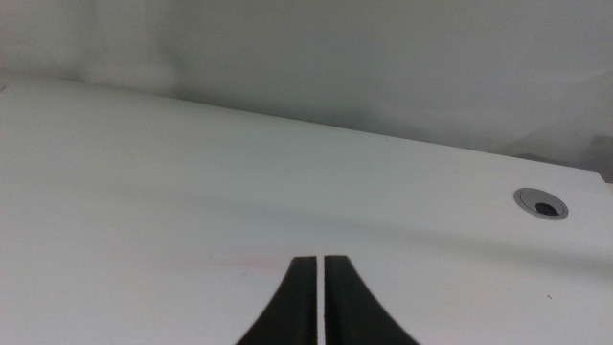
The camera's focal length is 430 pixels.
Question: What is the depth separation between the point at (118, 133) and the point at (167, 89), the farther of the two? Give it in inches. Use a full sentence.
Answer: Measured from the camera, the point at (167, 89) sits behind the point at (118, 133) by 4.3 in.

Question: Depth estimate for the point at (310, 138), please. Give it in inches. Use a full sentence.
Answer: The estimated depth of the point at (310, 138) from the camera is 21.8 in.

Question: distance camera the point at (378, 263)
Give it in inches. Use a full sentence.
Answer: The camera is separated from the point at (378, 263) by 14.6 in.

